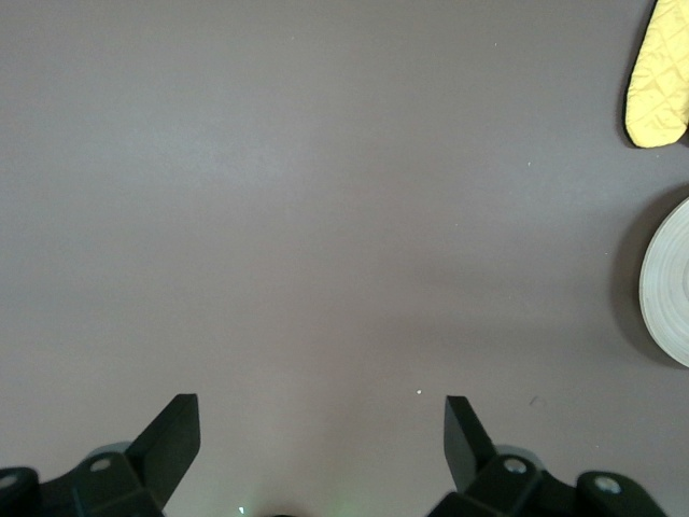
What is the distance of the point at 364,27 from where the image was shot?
0.599 metres

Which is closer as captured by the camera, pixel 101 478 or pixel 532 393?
pixel 101 478

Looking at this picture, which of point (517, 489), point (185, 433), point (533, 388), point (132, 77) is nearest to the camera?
point (517, 489)

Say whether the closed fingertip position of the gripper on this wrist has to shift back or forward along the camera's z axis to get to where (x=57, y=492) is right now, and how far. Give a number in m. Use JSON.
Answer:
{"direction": "back", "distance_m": 0.060}

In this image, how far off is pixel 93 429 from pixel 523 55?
0.891 m

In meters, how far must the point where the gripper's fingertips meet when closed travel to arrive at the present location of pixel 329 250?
0.484

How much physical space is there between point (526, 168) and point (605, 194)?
129mm

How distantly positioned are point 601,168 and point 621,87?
119mm

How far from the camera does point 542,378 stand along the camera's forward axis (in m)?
0.671

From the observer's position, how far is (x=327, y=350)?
663 mm

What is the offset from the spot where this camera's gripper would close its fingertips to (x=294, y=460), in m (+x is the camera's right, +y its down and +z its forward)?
(-0.078, 0.265, 0.525)

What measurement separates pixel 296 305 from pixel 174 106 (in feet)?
1.142

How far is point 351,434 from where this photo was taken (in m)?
0.683

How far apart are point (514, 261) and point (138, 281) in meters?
0.585

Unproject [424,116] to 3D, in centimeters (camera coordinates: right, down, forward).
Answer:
(11.3, -21.6, 61.5)

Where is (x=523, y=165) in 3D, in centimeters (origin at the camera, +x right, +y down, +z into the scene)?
(26.5, -14.7, 62.6)

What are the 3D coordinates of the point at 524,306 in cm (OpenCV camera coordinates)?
(27.9, 6.8, 65.5)

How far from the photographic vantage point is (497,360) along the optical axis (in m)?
0.667

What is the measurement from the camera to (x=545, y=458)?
27.16 inches

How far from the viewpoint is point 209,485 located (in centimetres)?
69.4

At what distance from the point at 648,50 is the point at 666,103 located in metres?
0.081

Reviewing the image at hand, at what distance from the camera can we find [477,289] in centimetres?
65.1

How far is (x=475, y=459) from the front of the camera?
0.373 feet

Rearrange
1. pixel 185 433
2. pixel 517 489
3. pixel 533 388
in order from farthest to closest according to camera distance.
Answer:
pixel 533 388, pixel 185 433, pixel 517 489

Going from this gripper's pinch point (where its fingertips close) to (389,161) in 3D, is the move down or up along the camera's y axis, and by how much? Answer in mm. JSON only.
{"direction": "up", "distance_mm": 215}

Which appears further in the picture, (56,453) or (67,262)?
(56,453)

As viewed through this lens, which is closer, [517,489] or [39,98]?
[517,489]
